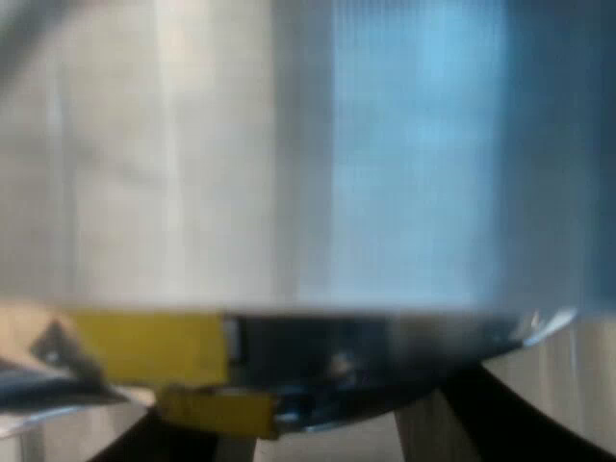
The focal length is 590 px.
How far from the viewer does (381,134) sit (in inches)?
5.62

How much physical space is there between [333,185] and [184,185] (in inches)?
1.42

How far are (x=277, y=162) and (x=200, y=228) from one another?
0.024 m

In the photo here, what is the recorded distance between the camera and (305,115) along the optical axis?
0.469 feet

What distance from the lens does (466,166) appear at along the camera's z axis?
143 mm

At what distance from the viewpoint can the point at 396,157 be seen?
0.142 m

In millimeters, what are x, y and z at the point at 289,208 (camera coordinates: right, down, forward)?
(-6, -8, 139)

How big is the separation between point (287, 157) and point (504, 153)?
0.053 m

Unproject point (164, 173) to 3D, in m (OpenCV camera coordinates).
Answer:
(-0.037, -0.017, 0.143)

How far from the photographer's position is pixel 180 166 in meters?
0.143

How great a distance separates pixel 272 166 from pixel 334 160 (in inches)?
0.58

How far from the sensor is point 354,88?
145 mm

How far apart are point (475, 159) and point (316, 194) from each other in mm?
40

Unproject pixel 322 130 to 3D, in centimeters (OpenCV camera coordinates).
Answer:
(0.2, -2.7, 14.2)

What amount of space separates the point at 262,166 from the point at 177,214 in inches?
0.91

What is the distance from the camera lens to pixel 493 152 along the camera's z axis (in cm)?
14.4

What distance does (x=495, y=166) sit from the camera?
14.4 centimetres

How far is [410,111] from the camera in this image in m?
0.144
